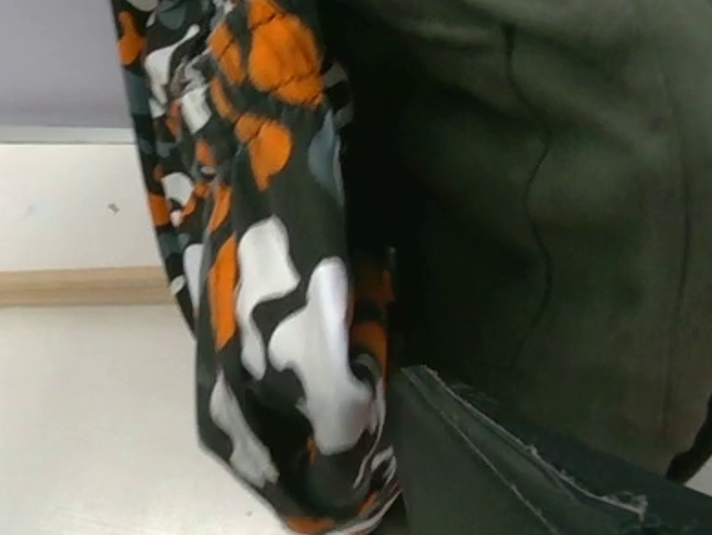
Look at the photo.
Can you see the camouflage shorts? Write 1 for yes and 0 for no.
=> 1
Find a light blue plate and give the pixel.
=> can't see any light blue plate
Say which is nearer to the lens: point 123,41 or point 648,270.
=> point 648,270
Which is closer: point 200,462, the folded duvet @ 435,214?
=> folded duvet not found
